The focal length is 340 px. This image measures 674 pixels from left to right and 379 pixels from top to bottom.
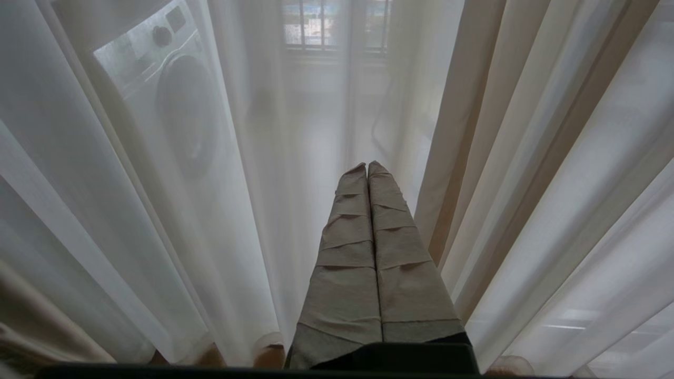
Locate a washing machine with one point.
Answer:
(174, 100)

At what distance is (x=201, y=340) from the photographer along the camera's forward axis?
1.079m
